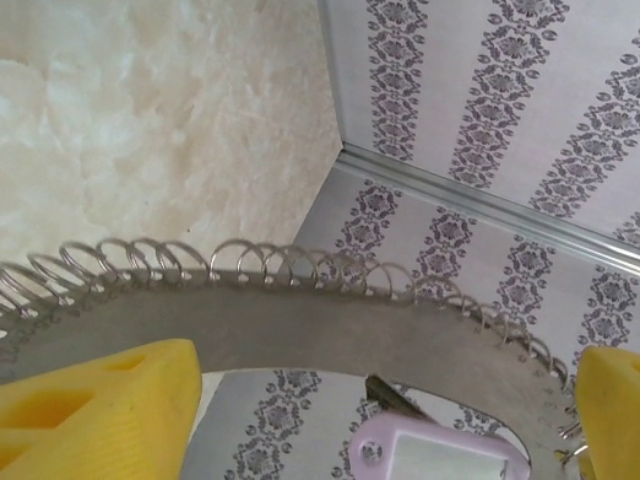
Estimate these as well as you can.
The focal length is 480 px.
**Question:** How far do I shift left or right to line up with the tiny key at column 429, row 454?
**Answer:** 1.1 cm right

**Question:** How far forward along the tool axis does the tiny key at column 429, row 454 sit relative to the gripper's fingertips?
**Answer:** 1.4 cm

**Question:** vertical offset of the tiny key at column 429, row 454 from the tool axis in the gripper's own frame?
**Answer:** 4.7 cm down

